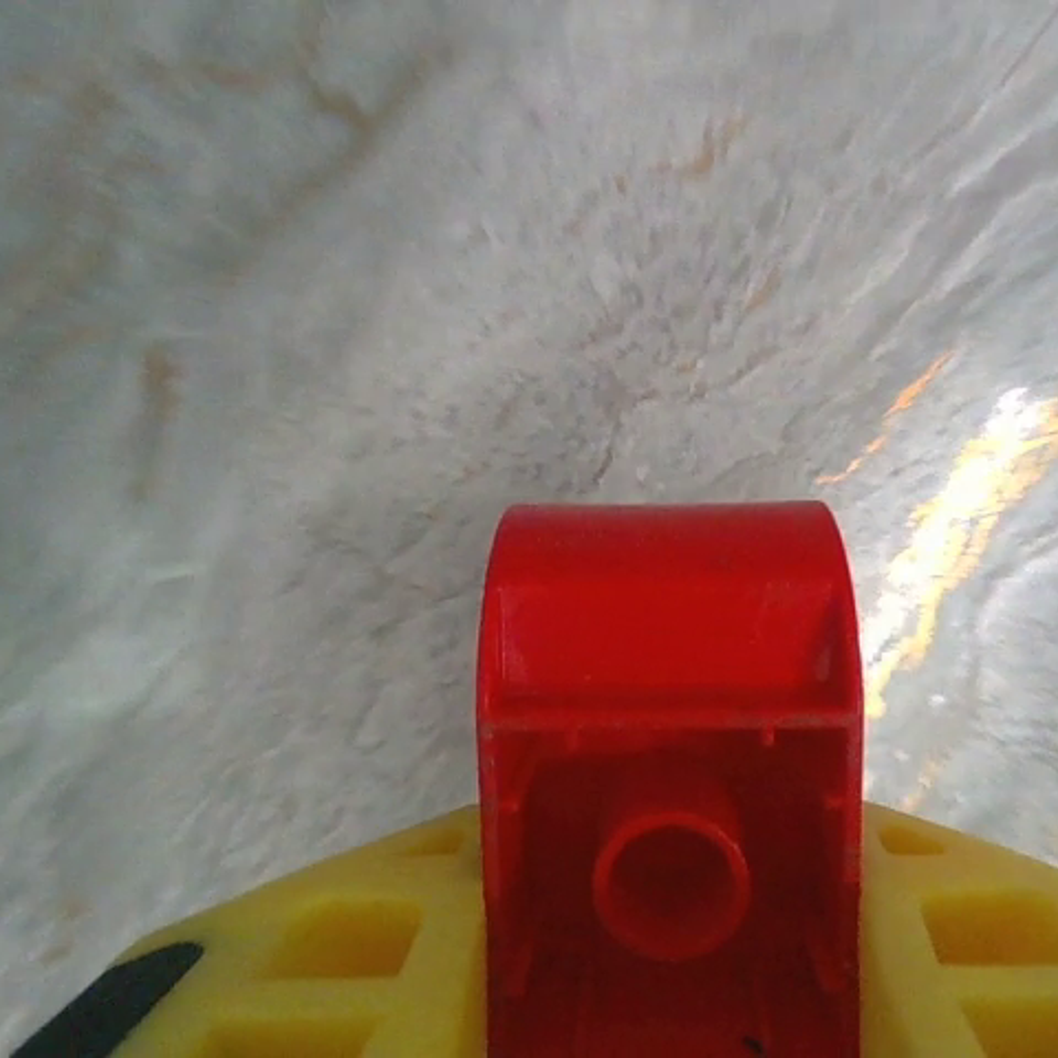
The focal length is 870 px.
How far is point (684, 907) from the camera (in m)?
0.074
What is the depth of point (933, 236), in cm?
13.0
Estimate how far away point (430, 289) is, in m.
0.126
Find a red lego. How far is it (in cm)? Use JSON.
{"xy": [671, 717], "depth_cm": 7.0}
